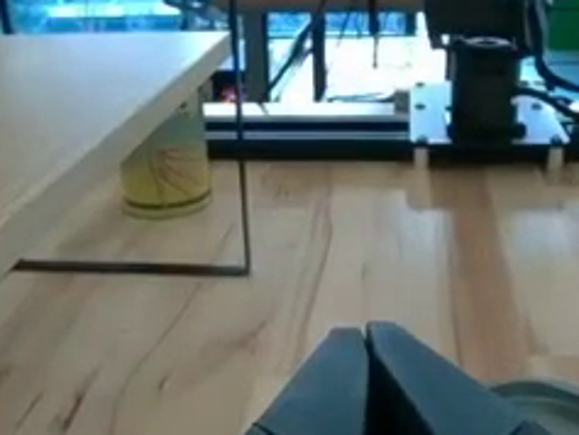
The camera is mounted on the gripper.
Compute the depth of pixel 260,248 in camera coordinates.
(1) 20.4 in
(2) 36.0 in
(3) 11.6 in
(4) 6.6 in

(1)

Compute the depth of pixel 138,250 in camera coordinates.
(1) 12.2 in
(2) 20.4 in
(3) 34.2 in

(2)

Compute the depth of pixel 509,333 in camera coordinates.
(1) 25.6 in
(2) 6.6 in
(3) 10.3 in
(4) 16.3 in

(4)

